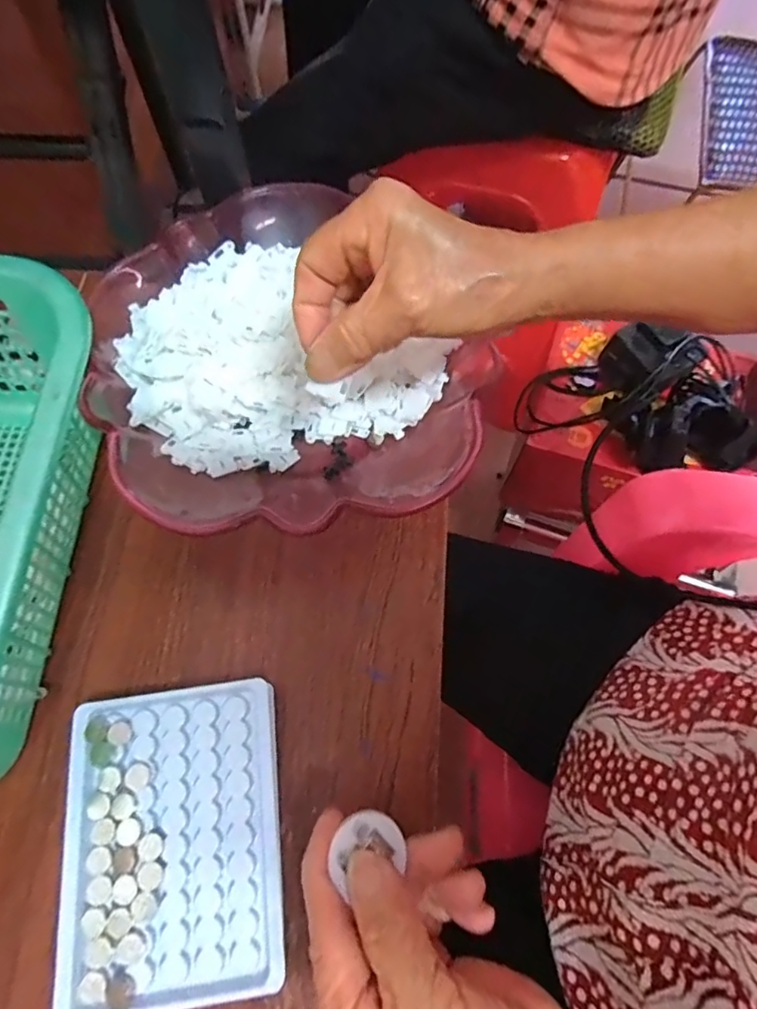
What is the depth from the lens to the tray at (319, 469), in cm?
35.9
